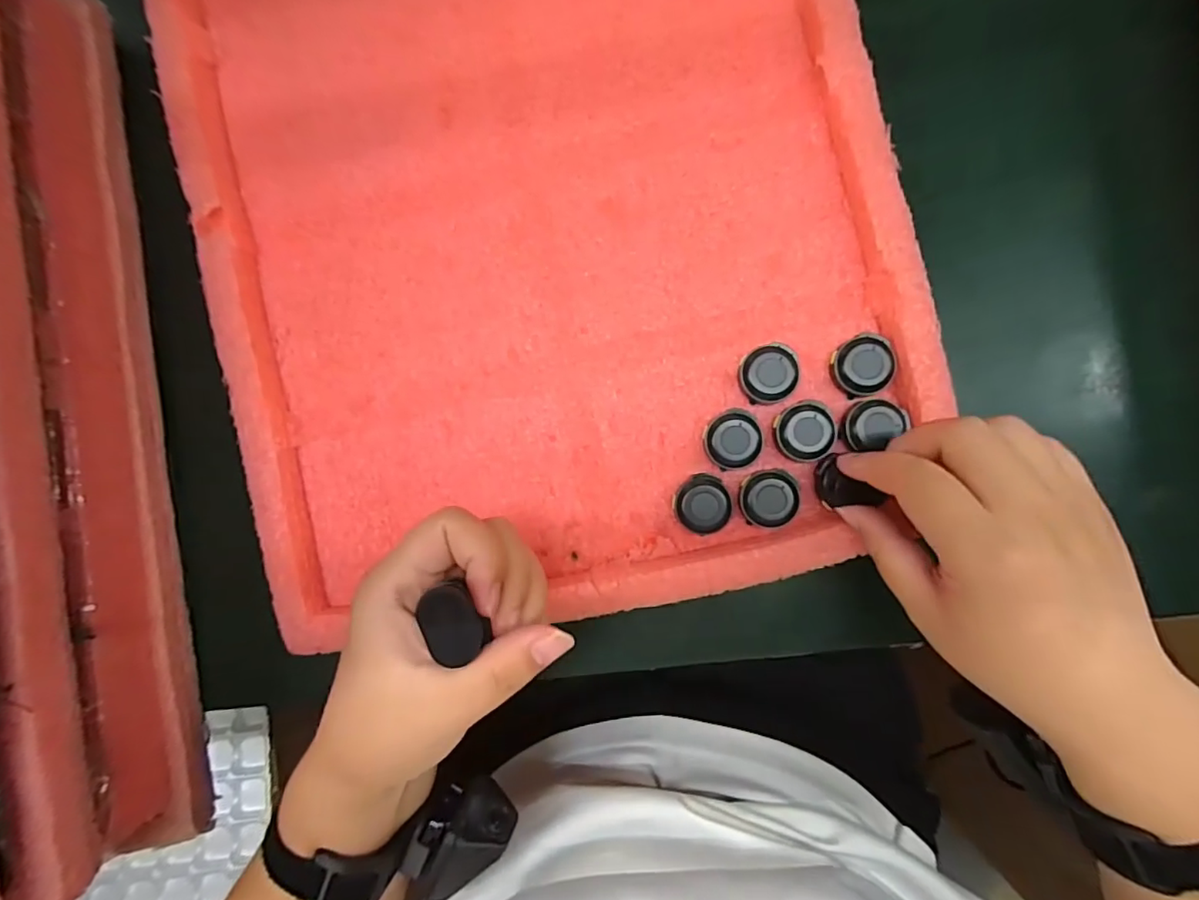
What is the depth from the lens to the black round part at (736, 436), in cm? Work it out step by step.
Edge pixels: (732, 409), (732, 469)
True span across the line of sight ≈ 3.1 cm
Span in pixels = 469 - 409 = 60 px
Focal length ≈ 540 px
Distance from the camera = focal length * true span / span in pixels = 540 * 3.1 / 60 = 27.9 cm
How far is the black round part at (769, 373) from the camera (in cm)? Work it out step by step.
Edge pixels: (738, 373), (799, 373)
True span across the line of sight ≈ 3.1 cm
Span in pixels = 799 - 738 = 61 px
Distance from the camera = focal length * true span / span in pixels = 540 * 3.1 / 61 = 27.4 cm
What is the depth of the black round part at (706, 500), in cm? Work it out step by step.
Edge pixels: (702, 474), (702, 535)
True span across the line of sight ≈ 3.2 cm
Span in pixels = 535 - 474 = 61 px
Distance from the camera = focal length * true span / span in pixels = 540 * 3.2 / 61 = 28.3 cm
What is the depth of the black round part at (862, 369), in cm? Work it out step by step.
Edge pixels: (830, 367), (895, 367)
True span across the line of sight ≈ 3.3 cm
Span in pixels = 895 - 830 = 65 px
Distance from the camera = focal length * true span / span in pixels = 540 * 3.3 / 65 = 27.4 cm
